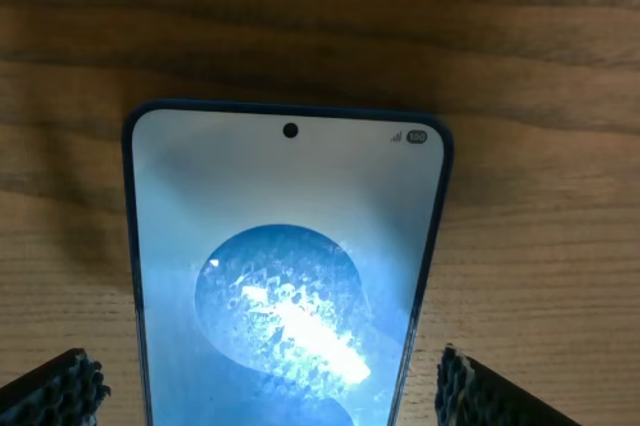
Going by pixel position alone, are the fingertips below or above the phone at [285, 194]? Below.
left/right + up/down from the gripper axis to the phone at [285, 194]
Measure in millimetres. right by 4, then up by 36
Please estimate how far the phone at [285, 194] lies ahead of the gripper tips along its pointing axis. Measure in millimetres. 23
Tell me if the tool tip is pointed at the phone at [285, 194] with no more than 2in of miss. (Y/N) Y.
